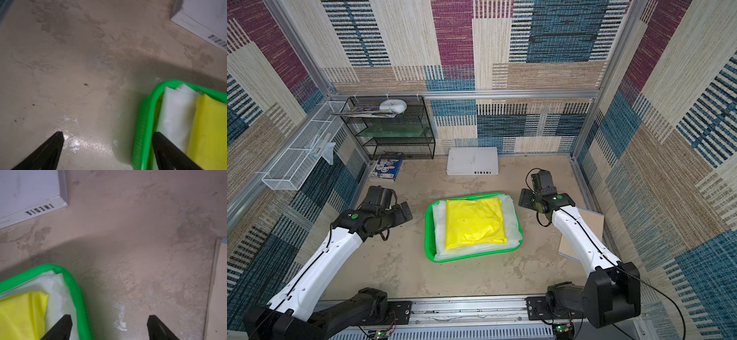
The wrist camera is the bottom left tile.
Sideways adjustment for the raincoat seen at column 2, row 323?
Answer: 17.1 centimeters left.
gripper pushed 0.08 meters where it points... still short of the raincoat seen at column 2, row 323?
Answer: No.
